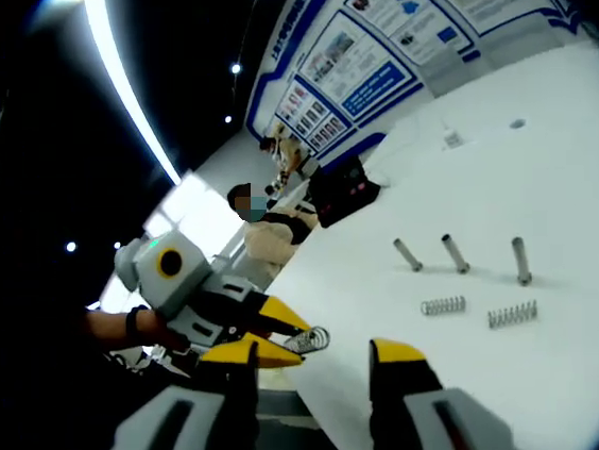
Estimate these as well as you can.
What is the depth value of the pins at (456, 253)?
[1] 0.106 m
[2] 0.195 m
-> 2
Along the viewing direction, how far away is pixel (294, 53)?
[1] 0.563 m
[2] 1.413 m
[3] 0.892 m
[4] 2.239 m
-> 4
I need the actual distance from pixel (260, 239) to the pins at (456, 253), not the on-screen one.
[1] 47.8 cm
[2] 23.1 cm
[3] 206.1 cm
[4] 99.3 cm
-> 4
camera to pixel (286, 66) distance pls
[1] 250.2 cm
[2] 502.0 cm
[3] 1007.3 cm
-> 1
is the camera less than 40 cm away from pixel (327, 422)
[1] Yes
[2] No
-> 1
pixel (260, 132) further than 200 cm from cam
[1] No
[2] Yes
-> 2
